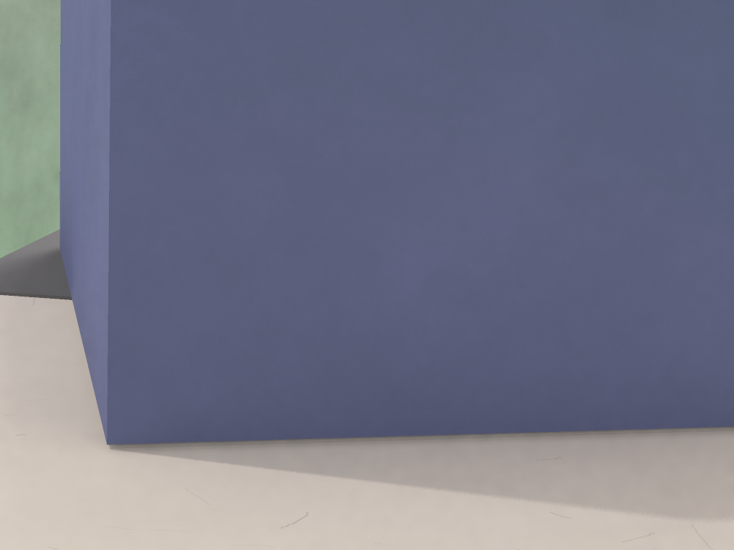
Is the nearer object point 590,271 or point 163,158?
point 163,158

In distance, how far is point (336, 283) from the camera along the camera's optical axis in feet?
1.932

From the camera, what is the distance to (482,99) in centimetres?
58.7

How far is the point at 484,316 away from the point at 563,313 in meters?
0.030

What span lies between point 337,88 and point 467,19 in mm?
52

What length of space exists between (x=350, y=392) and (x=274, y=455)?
3.7 cm

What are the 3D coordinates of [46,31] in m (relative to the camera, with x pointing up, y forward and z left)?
(0.208, 1.403, 0.273)

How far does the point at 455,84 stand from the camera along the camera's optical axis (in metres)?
0.584

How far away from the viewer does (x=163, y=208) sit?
570 mm

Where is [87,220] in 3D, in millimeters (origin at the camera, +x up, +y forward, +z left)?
(23, 684, 116)

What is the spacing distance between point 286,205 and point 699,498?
17.4 centimetres

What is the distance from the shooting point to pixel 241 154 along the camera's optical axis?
1.877 ft

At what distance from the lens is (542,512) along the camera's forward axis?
1.752 feet

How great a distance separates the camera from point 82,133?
720mm

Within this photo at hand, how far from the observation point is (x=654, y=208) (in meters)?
0.610

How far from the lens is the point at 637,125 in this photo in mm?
602

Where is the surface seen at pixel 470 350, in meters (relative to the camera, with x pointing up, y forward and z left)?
(-0.028, 0.605, -0.038)

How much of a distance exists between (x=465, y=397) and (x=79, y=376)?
0.169 m

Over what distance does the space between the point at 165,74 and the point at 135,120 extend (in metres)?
0.019

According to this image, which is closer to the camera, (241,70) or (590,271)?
(241,70)
